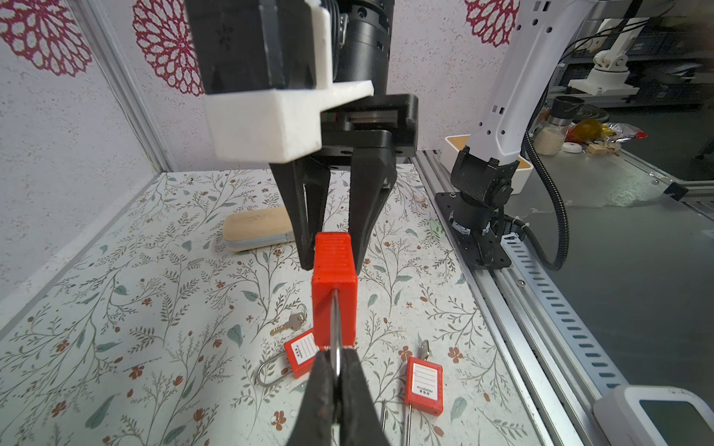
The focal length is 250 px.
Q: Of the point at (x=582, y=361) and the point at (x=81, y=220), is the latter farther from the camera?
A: yes
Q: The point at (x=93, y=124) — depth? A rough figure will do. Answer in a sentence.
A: The z-distance from the camera to the point at (x=93, y=124) is 56 centimetres.
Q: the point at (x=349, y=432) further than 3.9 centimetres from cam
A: yes
